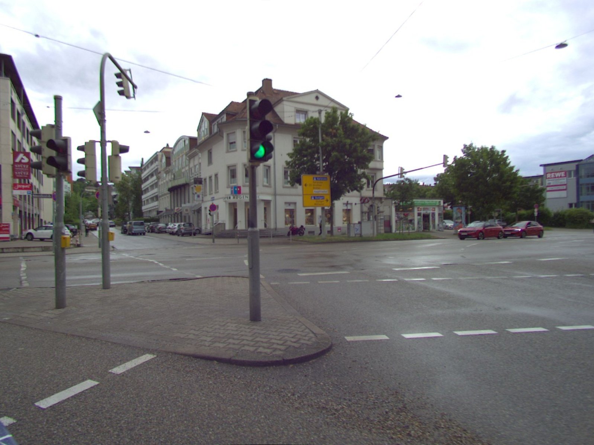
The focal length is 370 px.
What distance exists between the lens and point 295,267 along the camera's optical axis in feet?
39.8

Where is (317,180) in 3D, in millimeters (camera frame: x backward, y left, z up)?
(-29598, -1559, 3218)

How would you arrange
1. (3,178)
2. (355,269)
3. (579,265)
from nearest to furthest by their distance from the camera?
(355,269) < (579,265) < (3,178)

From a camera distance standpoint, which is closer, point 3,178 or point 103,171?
point 103,171

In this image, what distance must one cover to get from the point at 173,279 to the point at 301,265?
4438 millimetres

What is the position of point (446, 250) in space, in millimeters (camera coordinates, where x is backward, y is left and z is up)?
(-18130, -6996, -1304)

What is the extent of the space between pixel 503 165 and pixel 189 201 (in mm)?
41081

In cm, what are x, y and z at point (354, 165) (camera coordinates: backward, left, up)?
(-2954, -448, 433)

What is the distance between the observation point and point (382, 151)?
45.2 meters

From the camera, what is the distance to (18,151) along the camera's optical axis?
34270 millimetres

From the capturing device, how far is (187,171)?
56.8 m

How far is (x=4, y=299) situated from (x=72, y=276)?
3605mm

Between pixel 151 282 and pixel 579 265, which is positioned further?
pixel 579 265

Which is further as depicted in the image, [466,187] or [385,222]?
[385,222]

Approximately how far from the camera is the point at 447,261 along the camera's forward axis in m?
13.3

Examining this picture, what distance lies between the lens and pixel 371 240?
1285 inches

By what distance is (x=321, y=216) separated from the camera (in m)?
40.5

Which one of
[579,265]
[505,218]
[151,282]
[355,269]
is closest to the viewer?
[151,282]

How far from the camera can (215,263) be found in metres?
13.3

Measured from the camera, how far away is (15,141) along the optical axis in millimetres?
33902

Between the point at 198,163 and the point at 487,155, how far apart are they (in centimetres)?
3597

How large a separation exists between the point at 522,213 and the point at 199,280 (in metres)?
74.6

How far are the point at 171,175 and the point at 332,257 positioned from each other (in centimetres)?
5749
